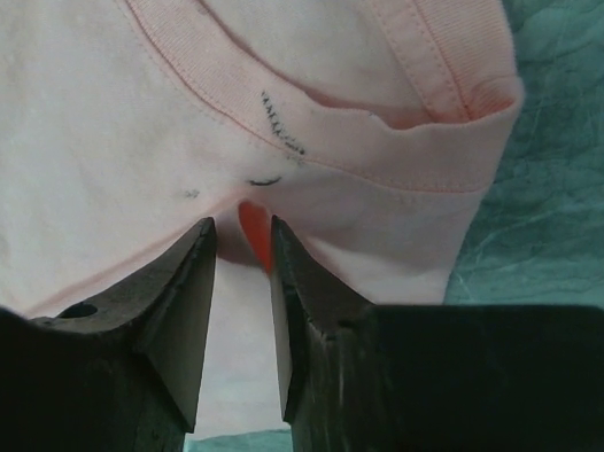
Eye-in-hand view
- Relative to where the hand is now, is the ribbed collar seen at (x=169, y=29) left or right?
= left
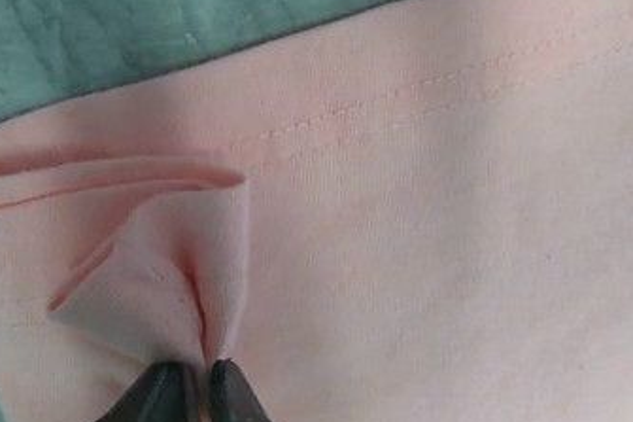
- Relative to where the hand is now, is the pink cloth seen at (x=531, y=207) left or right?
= right
